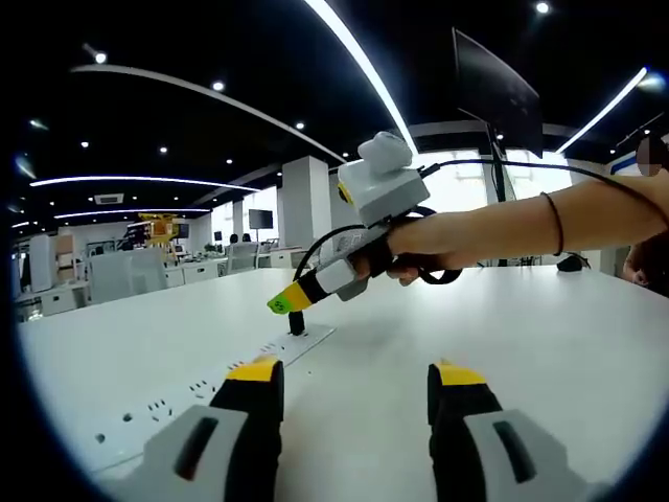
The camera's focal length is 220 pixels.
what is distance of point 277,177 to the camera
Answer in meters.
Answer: 5.251 m
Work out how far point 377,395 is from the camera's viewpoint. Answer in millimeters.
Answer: 127 mm
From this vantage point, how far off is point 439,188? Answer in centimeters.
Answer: 412.1 cm
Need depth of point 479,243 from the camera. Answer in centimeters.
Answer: 16.3 cm
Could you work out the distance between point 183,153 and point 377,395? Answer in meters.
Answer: 4.733 m
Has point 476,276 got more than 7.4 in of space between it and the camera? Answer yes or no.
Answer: yes
